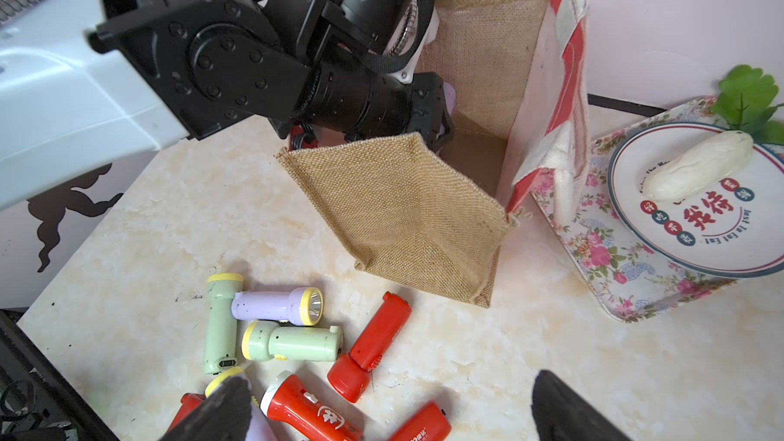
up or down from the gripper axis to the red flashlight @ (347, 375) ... down
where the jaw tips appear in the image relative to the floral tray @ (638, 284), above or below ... below
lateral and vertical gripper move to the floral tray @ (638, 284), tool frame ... 295 mm to the right, then 125 mm down
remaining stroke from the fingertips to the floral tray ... 222 mm
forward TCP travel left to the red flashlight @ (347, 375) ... 162 mm
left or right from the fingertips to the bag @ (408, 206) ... right
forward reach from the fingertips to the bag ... 178 mm
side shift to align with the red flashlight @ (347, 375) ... 50 mm to the left
